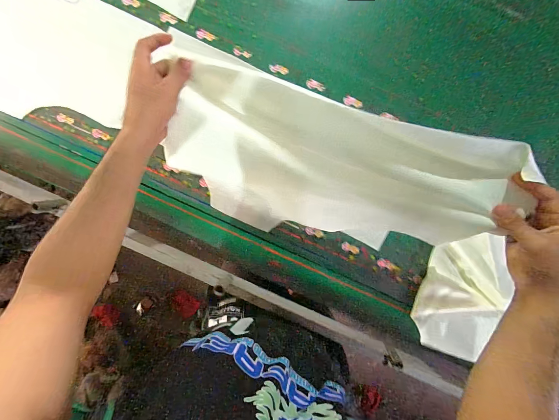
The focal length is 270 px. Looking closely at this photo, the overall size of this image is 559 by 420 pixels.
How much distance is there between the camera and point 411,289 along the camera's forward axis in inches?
21.20

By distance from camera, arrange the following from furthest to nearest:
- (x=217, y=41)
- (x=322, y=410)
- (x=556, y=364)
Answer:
(x=217, y=41), (x=556, y=364), (x=322, y=410)

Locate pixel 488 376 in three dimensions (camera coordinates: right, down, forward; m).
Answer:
(0.280, 0.224, 0.375)

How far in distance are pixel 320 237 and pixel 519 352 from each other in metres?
0.31

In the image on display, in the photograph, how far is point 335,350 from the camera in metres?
0.54

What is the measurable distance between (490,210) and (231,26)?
0.53 meters

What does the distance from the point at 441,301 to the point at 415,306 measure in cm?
4.7

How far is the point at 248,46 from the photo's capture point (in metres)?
0.52

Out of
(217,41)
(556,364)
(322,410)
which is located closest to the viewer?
(322,410)

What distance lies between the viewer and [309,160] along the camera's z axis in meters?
0.46

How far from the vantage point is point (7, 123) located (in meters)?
0.51

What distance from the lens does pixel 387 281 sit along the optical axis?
1.779 feet

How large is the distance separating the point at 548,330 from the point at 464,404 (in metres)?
0.15

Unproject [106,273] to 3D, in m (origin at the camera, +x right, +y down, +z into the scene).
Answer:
(-0.245, 0.089, 0.378)

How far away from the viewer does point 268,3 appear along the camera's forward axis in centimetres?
50.7

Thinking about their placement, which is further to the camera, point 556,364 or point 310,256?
point 310,256

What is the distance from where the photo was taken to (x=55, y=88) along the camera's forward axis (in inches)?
23.62

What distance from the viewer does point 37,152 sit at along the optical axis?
1.735 feet

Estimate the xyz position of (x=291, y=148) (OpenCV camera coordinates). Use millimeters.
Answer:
(18, -100, 450)

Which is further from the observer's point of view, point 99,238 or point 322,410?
point 99,238

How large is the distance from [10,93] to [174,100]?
456 mm

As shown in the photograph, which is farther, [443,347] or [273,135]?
[443,347]

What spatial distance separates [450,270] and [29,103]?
3.077 ft
